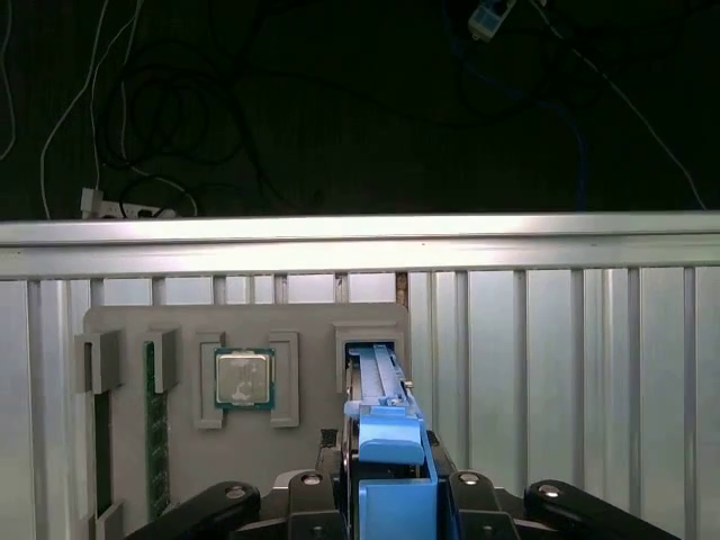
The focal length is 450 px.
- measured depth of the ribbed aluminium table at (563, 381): 29.9 centimeters
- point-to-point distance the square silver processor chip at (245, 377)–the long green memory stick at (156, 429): 6.1 centimeters
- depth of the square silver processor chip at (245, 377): 27.0 centimeters
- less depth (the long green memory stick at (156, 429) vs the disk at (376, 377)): The disk
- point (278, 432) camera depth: 28.3 centimeters
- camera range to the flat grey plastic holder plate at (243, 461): 28.3 centimeters
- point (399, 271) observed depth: 29.5 centimeters
